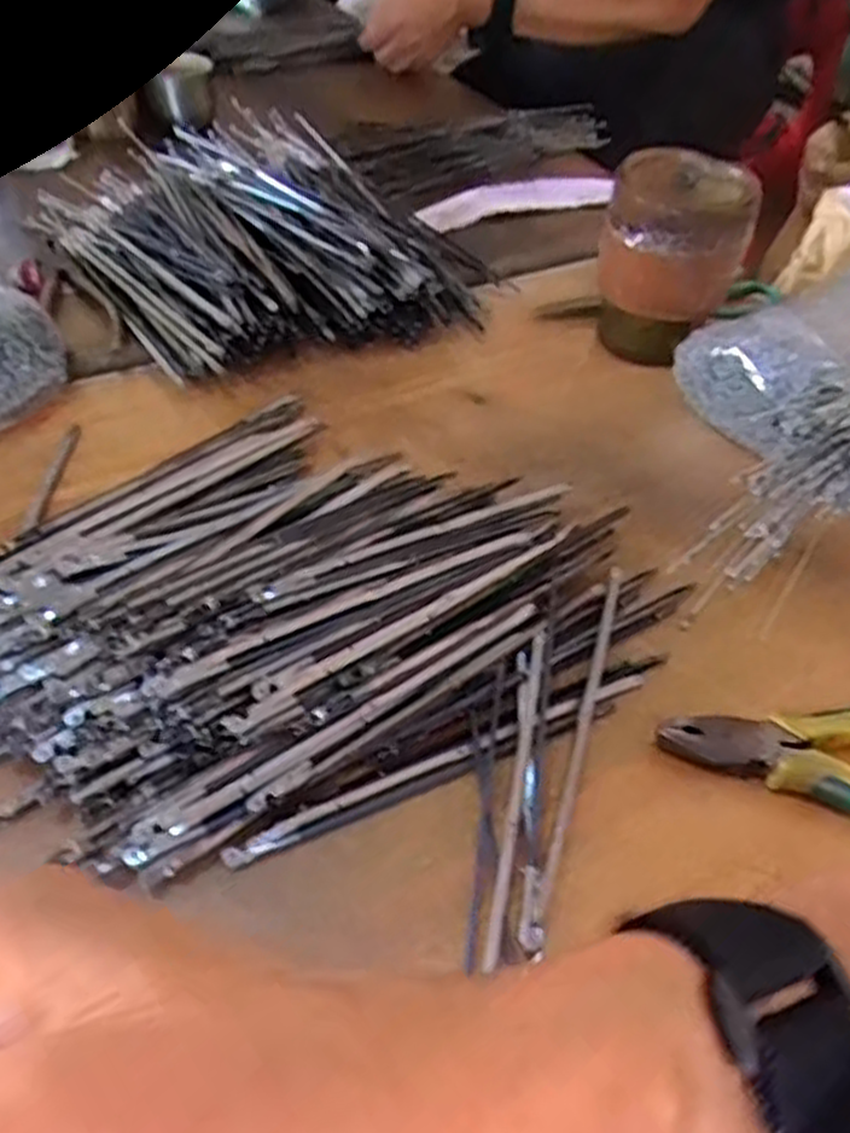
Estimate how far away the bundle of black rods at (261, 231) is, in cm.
60.2
